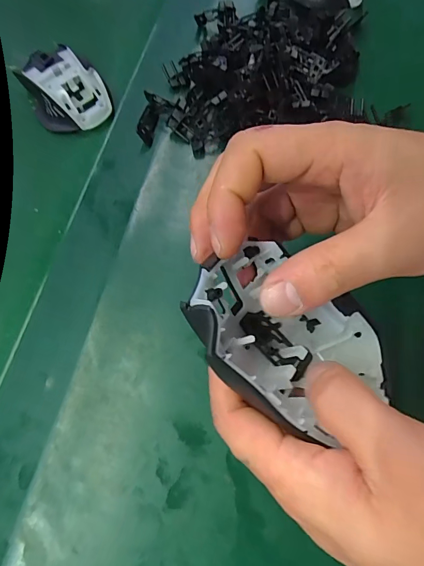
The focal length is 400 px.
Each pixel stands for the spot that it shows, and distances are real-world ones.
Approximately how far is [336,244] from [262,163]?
0.05 m

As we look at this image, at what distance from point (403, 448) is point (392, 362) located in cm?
24.2

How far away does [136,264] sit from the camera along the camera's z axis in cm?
32.1

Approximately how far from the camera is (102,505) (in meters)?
0.25

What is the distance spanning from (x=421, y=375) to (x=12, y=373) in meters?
0.34

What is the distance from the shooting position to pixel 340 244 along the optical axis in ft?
0.57

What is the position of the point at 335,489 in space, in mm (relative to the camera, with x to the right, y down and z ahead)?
(47, 79, 153)

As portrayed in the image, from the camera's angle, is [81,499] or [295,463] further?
[81,499]

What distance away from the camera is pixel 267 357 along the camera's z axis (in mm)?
208

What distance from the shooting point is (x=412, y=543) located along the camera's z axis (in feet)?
0.45

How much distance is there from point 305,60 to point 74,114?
0.720ft

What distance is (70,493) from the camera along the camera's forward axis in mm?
256

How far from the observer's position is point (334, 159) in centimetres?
17.1

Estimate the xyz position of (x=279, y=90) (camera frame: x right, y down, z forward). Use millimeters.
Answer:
(60, -172, 357)

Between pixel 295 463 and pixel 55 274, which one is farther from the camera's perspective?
pixel 55 274

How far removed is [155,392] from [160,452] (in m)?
0.04

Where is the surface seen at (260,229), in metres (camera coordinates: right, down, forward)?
(0.027, -0.030, 0.224)

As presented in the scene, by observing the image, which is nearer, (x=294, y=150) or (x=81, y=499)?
(x=294, y=150)

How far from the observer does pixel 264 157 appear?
171mm

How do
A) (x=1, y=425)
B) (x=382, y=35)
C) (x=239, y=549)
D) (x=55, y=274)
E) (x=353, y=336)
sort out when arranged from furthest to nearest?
(x=382, y=35) > (x=55, y=274) > (x=1, y=425) > (x=239, y=549) > (x=353, y=336)

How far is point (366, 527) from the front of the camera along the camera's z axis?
14.5cm

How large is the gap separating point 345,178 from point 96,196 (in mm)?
235

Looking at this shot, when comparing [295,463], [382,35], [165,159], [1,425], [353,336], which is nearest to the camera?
[295,463]
